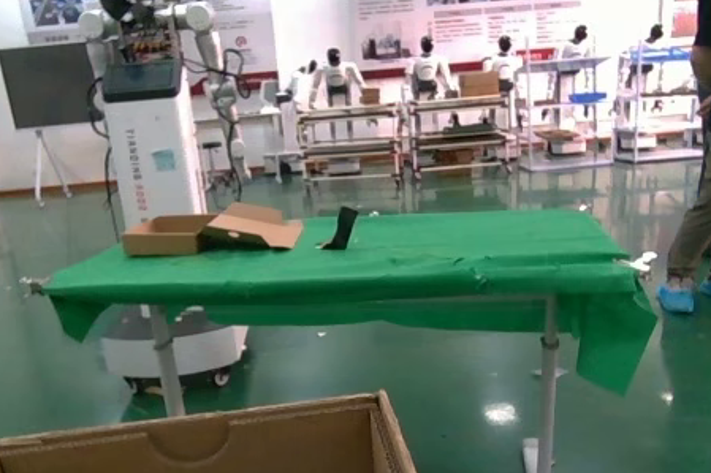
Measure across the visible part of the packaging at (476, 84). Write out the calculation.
Physical size ~ 39.6 cm
Edges: (459, 85), (497, 83)
Size in the image = sqrt((497 - 459)**2 + (85 - 83)**2) = 38 px
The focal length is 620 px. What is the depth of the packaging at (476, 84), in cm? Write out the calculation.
Distance = focal length * physical size / size in the image = 620 * 39.6 / 38 = 646.1 cm
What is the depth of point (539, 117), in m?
6.592
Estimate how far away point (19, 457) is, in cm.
36.6
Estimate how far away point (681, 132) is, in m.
6.325
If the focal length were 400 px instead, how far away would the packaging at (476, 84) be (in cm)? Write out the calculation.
Distance = focal length * physical size / size in the image = 400 * 39.6 / 38 = 416.8 cm
